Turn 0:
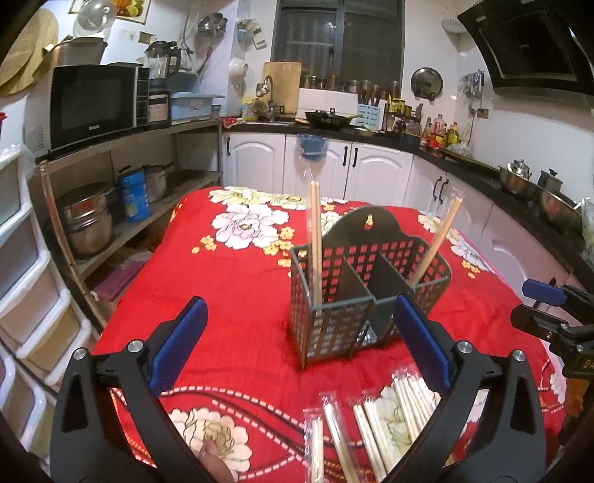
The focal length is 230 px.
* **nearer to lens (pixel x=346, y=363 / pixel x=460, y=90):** pixel x=346, y=363
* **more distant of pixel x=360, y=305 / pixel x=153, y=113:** pixel x=153, y=113
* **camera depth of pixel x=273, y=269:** 0.379 meters
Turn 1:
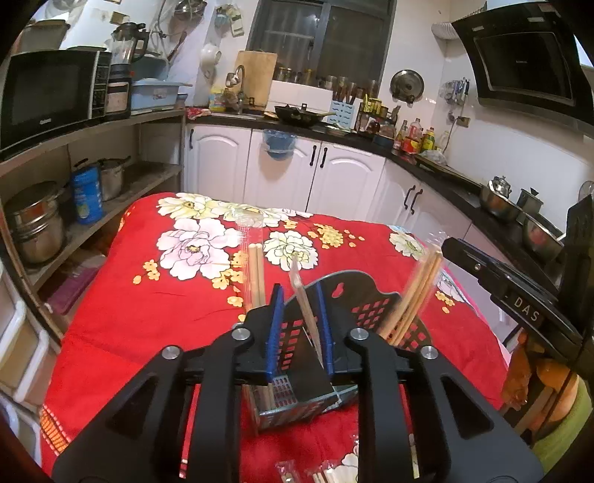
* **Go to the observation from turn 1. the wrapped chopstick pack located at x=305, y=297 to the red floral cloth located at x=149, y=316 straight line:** 0.239 meters
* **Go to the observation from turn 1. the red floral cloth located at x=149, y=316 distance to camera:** 0.257 meters
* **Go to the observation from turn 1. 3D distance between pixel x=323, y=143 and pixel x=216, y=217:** 0.965 meters
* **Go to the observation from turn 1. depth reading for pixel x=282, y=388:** 0.224 meters
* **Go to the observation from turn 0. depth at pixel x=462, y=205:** 0.741 meters
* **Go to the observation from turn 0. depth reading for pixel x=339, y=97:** 1.603 meters
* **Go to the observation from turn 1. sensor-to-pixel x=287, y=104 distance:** 1.581 meters
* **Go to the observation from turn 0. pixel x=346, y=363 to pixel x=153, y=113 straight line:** 1.071 meters
